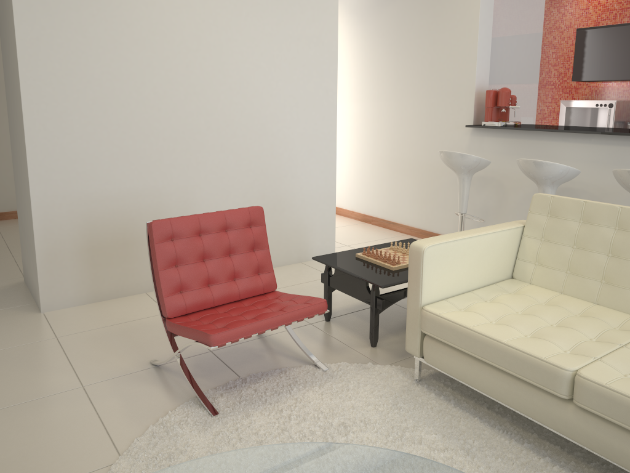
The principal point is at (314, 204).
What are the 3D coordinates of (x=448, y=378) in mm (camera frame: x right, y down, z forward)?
(695, 908, 2843)

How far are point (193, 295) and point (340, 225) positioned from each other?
3.64 metres

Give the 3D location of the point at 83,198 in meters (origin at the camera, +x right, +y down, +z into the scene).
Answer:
(-1.58, -0.04, 3.73)

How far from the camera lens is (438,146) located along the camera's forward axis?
544cm

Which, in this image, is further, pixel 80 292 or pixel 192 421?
pixel 80 292

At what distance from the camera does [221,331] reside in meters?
2.46

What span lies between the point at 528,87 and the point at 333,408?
4.42m

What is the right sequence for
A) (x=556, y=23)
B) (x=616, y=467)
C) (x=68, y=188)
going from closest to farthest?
(x=616, y=467) → (x=68, y=188) → (x=556, y=23)

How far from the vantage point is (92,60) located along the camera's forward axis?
363cm

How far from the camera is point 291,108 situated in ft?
15.0

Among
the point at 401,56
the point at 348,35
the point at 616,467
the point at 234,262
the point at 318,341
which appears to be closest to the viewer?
the point at 616,467

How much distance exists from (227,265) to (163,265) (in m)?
0.36

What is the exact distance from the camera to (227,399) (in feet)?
8.63

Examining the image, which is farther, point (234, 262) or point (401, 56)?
point (401, 56)

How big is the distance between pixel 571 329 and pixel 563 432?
48 centimetres

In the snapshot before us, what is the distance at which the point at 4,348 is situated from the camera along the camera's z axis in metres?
3.16

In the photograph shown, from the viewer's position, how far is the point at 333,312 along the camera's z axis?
373cm

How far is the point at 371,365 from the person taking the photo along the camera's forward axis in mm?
2967

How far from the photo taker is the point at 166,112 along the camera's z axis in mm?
3965

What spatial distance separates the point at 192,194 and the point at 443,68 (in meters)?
2.75

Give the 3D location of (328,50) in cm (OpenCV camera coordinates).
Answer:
(12, -132, 469)

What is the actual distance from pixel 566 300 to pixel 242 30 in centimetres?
297
